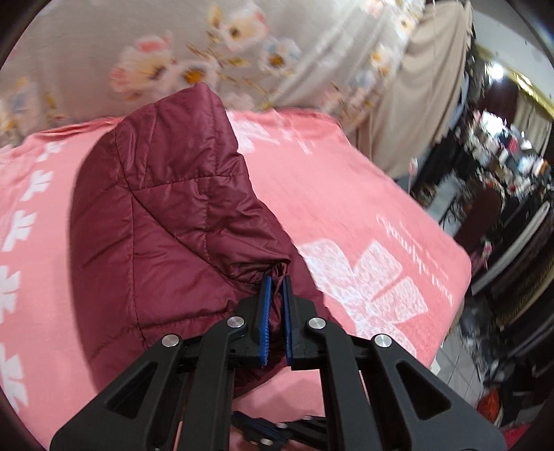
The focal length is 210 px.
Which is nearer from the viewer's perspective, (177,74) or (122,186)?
(122,186)

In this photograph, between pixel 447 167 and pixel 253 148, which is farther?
pixel 447 167

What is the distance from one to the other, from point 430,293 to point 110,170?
1.804 ft

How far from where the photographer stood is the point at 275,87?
66.7 cm

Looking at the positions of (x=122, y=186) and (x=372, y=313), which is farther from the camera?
(x=372, y=313)

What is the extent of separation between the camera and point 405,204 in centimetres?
59.3

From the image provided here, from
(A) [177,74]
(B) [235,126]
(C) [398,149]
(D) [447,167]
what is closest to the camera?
(A) [177,74]

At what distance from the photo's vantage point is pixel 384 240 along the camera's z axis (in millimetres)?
429

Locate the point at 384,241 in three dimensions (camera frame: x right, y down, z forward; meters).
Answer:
(0.236, 0.034, 0.425)

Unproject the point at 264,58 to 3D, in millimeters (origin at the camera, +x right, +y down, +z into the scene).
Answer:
(-41, -559, 550)

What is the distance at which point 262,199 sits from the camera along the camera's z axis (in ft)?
1.37

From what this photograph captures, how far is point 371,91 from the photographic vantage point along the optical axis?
720 mm

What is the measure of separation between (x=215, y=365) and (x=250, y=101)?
0.80 metres

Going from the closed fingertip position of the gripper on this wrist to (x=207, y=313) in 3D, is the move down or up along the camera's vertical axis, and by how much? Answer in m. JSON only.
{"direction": "down", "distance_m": 0.023}

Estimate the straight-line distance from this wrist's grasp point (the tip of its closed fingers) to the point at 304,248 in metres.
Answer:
0.23

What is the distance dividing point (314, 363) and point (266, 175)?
1.472 ft

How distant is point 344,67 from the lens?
659mm

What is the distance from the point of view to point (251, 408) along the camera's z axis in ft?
0.57

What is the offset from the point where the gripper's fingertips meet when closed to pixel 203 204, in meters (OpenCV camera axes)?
(-0.054, -0.051, 0.020)

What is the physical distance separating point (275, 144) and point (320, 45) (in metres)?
0.45

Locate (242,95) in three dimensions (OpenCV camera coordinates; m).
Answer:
(-0.122, -0.461, 0.648)

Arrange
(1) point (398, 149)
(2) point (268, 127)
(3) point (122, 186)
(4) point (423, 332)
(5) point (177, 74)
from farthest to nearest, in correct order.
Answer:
(1) point (398, 149) → (2) point (268, 127) → (5) point (177, 74) → (4) point (423, 332) → (3) point (122, 186)

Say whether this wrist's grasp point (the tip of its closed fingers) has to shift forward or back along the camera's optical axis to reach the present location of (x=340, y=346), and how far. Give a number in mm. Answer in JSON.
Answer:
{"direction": "back", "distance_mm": 67}

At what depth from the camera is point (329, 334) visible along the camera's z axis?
7.0 centimetres

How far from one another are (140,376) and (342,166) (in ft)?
2.26

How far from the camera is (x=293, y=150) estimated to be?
61.6 centimetres
